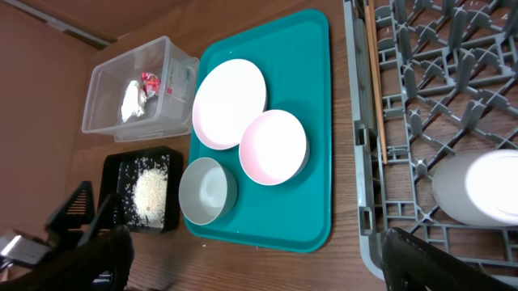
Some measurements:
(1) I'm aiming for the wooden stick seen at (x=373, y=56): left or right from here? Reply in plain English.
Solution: The lateral correction needed for the wooden stick seen at (x=373, y=56) is to the right.
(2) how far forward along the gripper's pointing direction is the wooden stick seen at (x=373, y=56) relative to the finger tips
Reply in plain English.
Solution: In the pointing direction, the distance still to close between the jaws and the wooden stick seen at (x=373, y=56) is 32.2 centimeters.
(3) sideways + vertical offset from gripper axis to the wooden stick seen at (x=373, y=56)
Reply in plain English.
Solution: The alignment correction needed for the wooden stick seen at (x=373, y=56) in the gripper frame is 16.5 centimeters to the right and 3.1 centimeters up.
